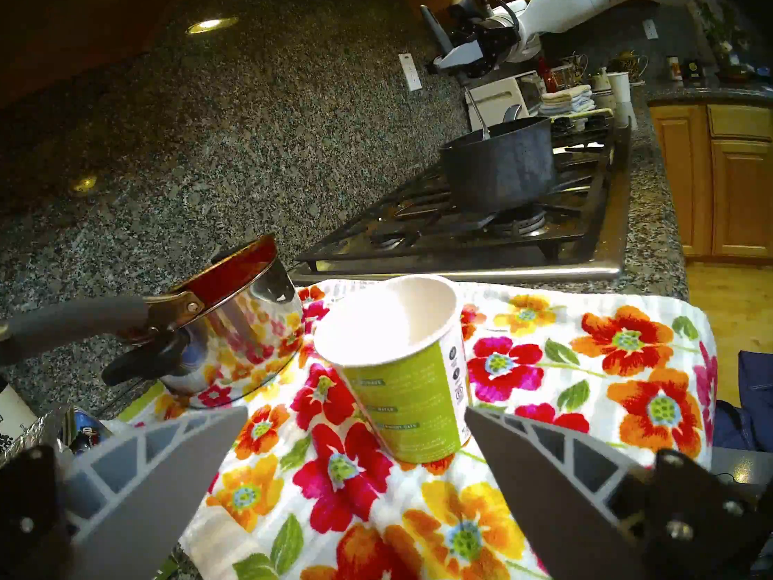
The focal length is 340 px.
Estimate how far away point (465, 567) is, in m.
0.146
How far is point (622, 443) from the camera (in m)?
0.161
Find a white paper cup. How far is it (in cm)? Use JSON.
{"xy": [619, 80], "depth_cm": 97.7}
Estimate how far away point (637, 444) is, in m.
0.158
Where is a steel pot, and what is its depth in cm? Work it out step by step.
Position in the image: (498, 173)
Edge pixels: (447, 179), (552, 154)
Size in the image = sqrt((552 - 447)**2 + (179 - 154)**2) = 108 px
Physical size ~ 13.3 cm
Depth = focal length * physical size / size in the image = 340 * 13.3 / 108 = 41.9 cm
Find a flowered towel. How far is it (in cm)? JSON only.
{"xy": [331, 550], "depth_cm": 18.0}
